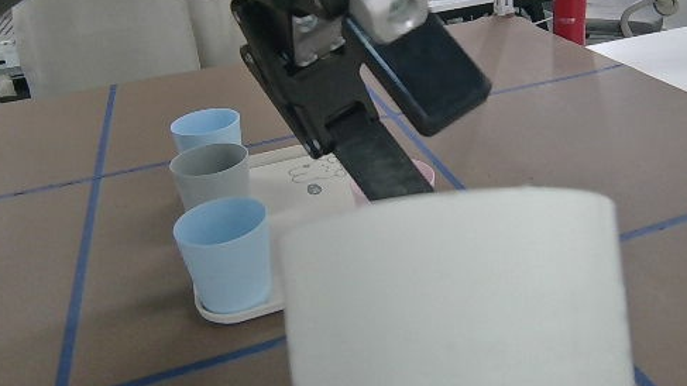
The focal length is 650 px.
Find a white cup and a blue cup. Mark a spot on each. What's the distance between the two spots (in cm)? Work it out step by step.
White cup: pixel (209, 172), depth ≈ 68.0 cm
Blue cup: pixel (222, 247), depth ≈ 50.9 cm
Gap across the image ≈ 7.8 cm
Depth gap = 68.0 − 50.9 = 17.1 cm
Total distance = √(gap across the image² + depth gap²) = √(7.8² + 17.1²) = 18.8 cm
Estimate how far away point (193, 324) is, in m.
0.555
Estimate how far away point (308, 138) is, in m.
0.291
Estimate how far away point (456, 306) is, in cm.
11.2
